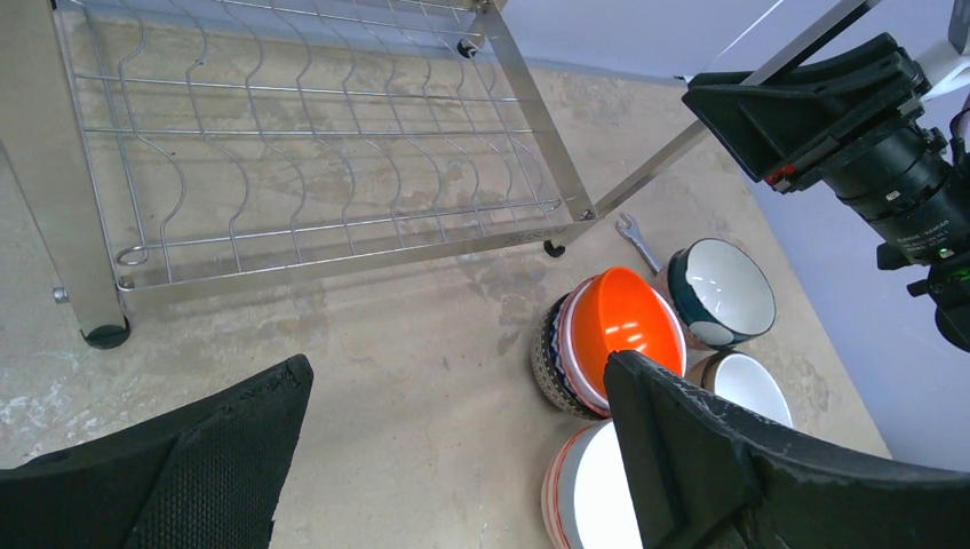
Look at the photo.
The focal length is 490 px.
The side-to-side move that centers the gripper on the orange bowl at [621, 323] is 112 millimeters to the right.
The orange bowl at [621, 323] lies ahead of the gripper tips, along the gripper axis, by 160 millimeters.
